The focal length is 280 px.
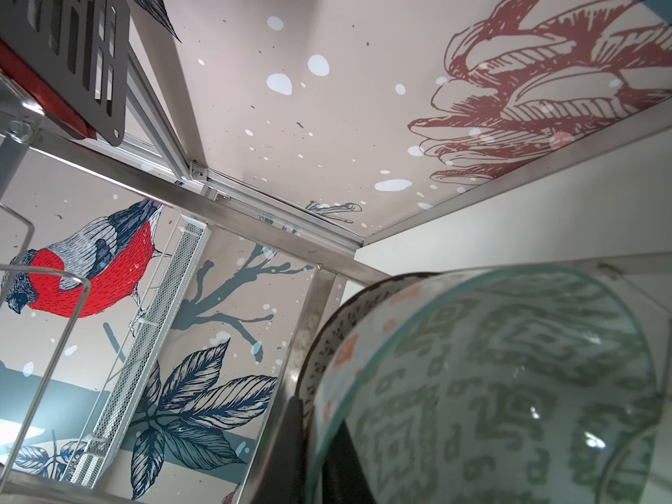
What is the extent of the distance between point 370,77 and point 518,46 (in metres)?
0.12

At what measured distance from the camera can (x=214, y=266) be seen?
61.8 centimetres

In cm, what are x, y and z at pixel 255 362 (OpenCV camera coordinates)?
(-18.2, 23.0, 62.0)

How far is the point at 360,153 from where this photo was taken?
15.12 inches

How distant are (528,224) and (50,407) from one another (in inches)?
32.20

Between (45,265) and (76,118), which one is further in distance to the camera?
(45,265)

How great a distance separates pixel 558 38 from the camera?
0.637ft

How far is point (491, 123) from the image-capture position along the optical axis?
0.27 meters

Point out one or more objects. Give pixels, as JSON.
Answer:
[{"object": "grey-green patterned bowl", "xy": [500, 371]}]

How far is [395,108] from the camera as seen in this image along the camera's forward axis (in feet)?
0.96

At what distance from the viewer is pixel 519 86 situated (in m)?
0.23

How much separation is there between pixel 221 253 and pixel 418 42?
0.54 metres

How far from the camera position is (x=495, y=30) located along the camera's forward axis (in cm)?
20.2

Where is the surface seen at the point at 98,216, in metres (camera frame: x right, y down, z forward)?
(-0.509, -0.070, 0.563)

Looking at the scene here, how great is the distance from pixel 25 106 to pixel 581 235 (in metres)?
0.33

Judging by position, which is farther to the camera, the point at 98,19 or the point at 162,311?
the point at 162,311

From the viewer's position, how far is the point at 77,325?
0.53m

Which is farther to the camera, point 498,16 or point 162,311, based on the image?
point 162,311
